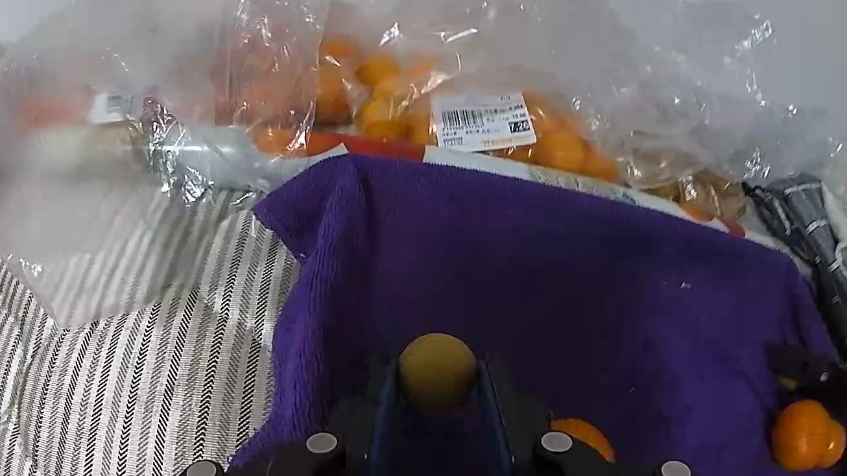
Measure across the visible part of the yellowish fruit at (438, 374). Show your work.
Real span ≈ 2.3 cm
Edge pixels: (427, 334), (449, 408)
Apparent span = sqrt((449 - 427)^2 + (408 - 334)^2) = 77 px
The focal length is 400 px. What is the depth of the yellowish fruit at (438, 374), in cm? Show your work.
Depth = focal length * real span / apparent span = 400 * 2.3 / 77 = 11.9 cm
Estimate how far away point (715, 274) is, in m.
0.21
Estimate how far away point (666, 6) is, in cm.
19.4
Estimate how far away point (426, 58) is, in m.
0.20
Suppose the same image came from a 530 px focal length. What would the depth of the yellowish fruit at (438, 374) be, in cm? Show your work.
Depth = focal length * real span / apparent span = 530 * 2.3 / 77 = 15.8 cm
